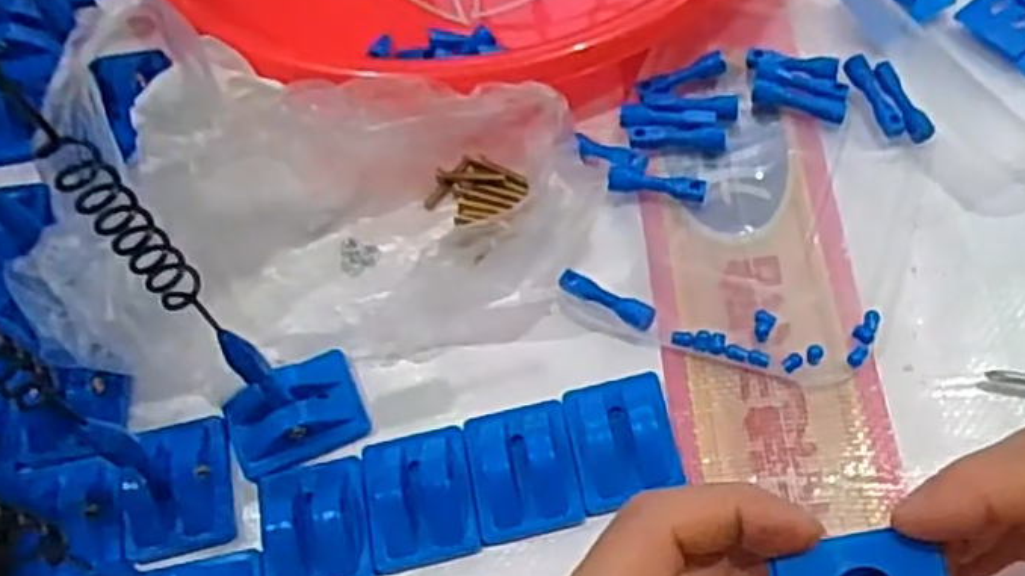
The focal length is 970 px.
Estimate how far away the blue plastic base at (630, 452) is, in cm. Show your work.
Edges: (587, 386), (618, 509)
True span: about 4.2 cm
Apparent span = sqrt((618 - 587)^2 + (509 - 386)^2) = 127 px
Distance = focal length * true span / apparent span = 970 * 4.2 / 127 = 32.1 cm
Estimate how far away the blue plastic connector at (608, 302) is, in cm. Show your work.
Edges: (559, 276), (654, 323)
True span: about 3.8 cm
Apparent span = sqrt((654 - 559)^2 + (323 - 276)^2) = 106 px
Distance = focal length * true span / apparent span = 970 * 3.8 / 106 = 34.8 cm
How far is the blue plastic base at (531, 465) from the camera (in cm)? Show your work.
Edges: (509, 409), (535, 536)
True span: about 4.2 cm
Apparent span = sqrt((535 - 509)^2 + (536 - 409)^2) = 130 px
Distance = focal length * true span / apparent span = 970 * 4.2 / 130 = 31.3 cm
